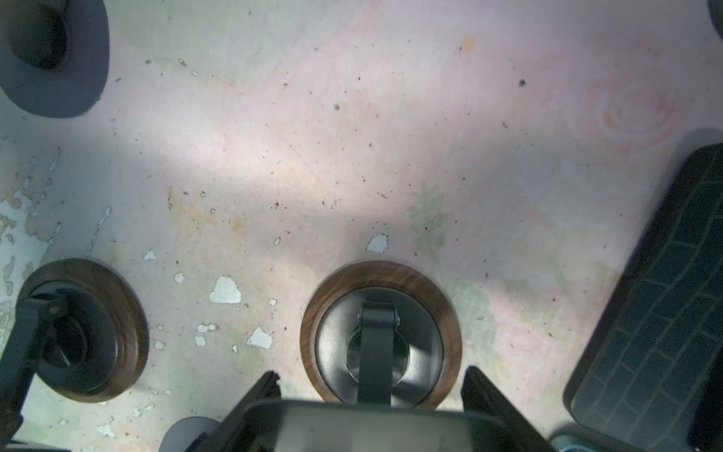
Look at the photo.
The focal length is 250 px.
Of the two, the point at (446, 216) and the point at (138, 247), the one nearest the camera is the point at (446, 216).
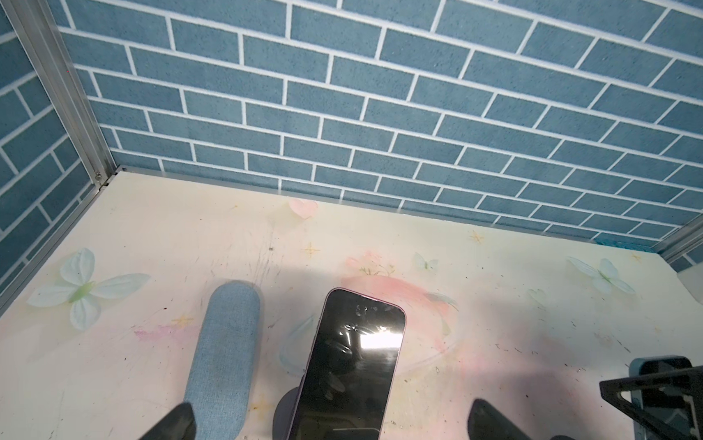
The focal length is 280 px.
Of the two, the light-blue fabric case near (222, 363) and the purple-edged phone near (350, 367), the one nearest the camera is the purple-edged phone.
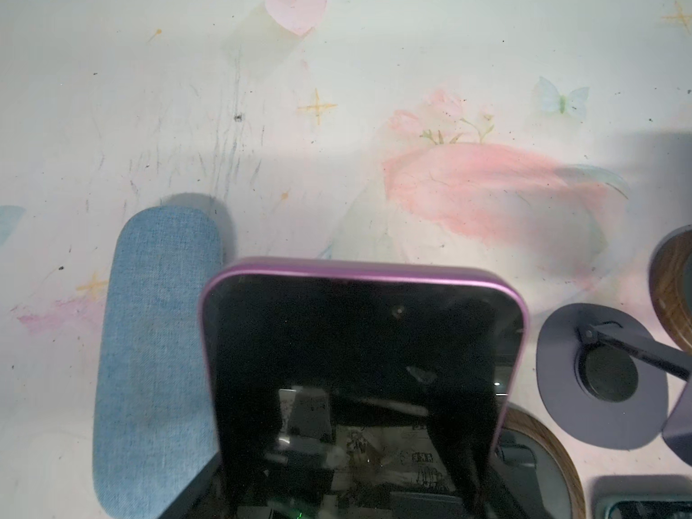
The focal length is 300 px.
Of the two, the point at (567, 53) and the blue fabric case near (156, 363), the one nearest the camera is the blue fabric case near (156, 363).
